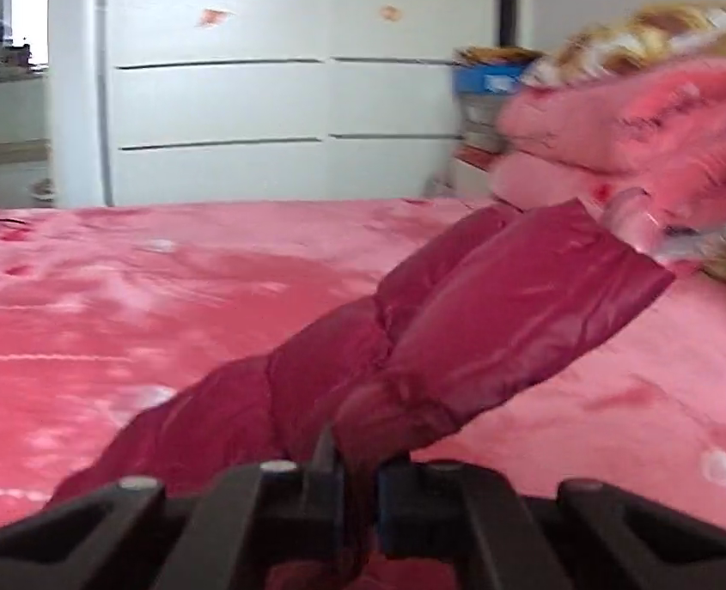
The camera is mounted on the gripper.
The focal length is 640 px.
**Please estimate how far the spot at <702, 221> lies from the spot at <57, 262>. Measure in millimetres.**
1043

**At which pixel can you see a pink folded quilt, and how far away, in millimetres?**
<643, 131>, 925 millimetres

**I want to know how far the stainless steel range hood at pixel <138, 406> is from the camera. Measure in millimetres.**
no stainless steel range hood visible

